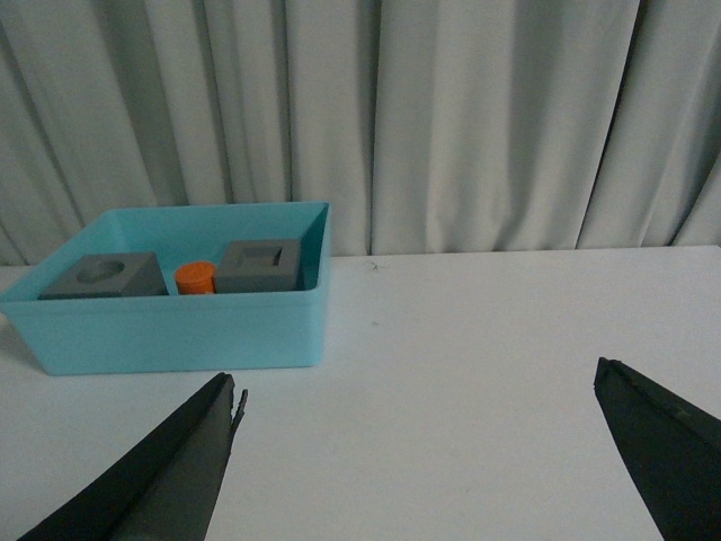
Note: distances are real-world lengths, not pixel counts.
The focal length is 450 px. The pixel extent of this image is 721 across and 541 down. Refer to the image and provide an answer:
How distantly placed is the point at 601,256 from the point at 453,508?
0.492 meters

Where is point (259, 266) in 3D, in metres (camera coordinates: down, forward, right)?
(-0.011, 0.513, -0.116)

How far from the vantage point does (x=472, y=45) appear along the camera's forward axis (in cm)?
53.9

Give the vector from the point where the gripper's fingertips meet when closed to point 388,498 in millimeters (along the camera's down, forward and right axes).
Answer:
(156, 257, 14)

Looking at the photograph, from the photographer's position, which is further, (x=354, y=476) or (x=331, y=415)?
(x=331, y=415)

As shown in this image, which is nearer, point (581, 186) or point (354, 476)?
point (354, 476)

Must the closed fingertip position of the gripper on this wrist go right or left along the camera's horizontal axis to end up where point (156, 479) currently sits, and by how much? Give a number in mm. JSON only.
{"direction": "left", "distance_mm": 40}

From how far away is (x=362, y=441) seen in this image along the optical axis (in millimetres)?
406

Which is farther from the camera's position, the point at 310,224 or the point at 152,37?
the point at 310,224

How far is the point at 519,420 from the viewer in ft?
1.380

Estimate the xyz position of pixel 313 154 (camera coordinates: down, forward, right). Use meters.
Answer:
(-0.163, 0.605, -0.064)

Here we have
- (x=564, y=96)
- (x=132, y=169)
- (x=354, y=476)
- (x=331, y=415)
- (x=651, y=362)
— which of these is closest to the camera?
(x=354, y=476)

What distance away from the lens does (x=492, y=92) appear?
0.572 meters

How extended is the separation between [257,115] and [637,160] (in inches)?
20.13

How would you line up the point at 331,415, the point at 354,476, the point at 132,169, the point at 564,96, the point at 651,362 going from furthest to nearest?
the point at 132,169, the point at 564,96, the point at 651,362, the point at 331,415, the point at 354,476

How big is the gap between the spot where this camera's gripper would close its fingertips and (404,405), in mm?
359

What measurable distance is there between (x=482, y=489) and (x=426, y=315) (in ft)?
0.786

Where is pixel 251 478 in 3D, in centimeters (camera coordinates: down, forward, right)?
(17.1, 37.7, -9.3)

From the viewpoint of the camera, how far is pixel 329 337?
1.751 ft

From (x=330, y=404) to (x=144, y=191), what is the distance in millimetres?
418

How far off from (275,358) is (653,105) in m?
0.558

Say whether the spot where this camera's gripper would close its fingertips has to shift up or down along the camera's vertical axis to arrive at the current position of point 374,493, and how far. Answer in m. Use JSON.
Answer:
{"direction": "down", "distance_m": 0.154}

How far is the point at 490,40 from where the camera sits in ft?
1.766

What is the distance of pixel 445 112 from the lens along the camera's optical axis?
0.573 m

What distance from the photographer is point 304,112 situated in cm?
56.9

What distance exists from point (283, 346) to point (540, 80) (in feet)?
1.481

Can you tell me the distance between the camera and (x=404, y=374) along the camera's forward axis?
0.477m
